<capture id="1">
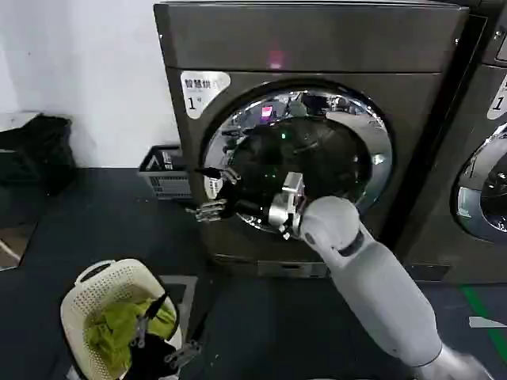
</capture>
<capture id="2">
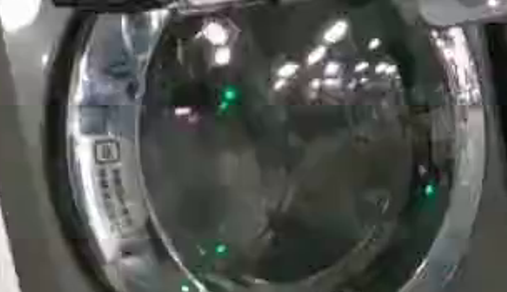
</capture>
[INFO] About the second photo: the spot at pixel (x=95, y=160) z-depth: 0.58 meters
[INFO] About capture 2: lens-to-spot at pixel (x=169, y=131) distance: 0.62 meters
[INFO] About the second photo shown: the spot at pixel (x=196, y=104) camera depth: 0.64 meters
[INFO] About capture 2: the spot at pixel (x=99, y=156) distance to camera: 0.58 meters
